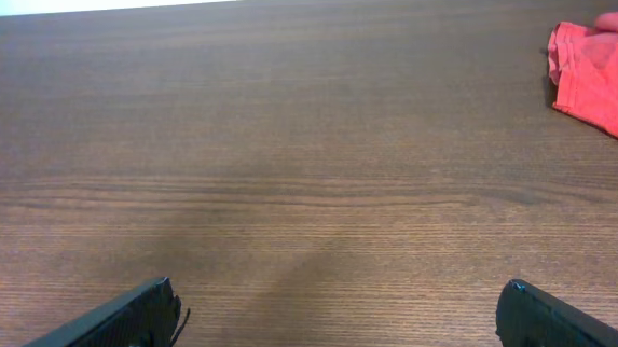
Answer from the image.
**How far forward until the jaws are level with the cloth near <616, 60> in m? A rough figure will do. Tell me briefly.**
0.28 m or so.

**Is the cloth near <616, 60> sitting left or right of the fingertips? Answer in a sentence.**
Pretty sure it's right.

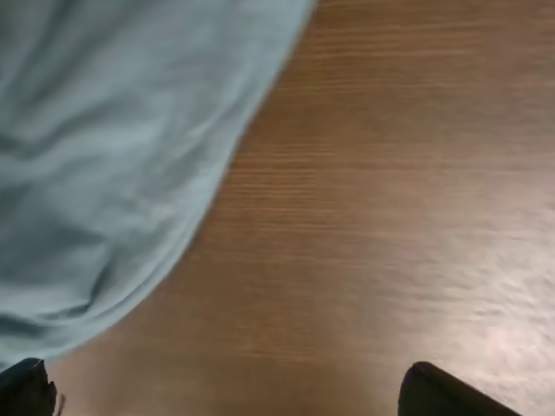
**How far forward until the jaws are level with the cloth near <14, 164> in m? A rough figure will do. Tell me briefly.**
0.14 m or so.

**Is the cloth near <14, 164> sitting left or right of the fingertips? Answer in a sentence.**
Pretty sure it's left.

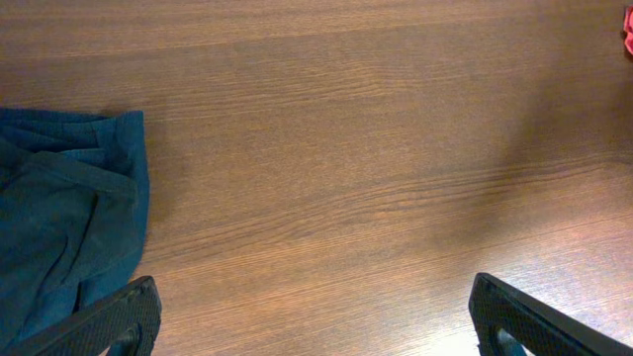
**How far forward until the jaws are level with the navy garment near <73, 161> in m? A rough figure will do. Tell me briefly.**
0.21 m or so.

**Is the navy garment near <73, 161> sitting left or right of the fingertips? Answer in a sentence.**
Pretty sure it's left.

